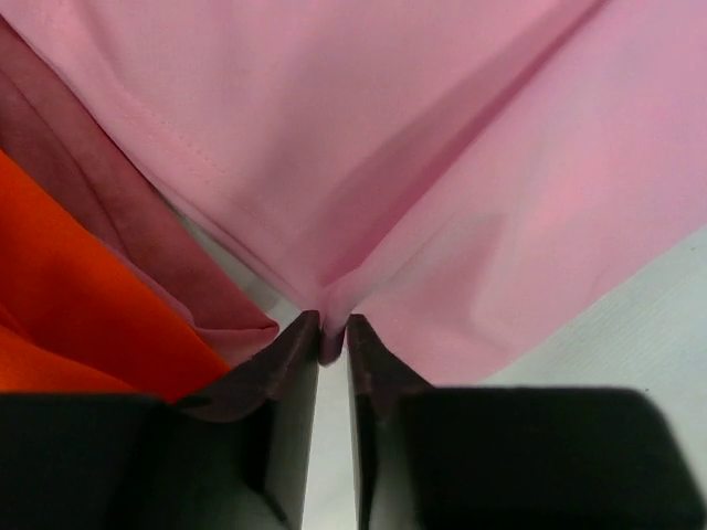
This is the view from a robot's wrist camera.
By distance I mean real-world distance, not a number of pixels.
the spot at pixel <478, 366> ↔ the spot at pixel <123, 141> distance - 17 cm
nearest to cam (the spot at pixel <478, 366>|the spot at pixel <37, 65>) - the spot at pixel <37, 65>
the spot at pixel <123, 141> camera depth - 15 cm
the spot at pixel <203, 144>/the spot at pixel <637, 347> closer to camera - the spot at pixel <203, 144>
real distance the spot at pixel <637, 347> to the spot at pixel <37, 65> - 26 cm
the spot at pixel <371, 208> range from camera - 17 cm
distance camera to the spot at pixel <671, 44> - 15 cm
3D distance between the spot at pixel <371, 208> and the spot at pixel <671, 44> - 12 cm
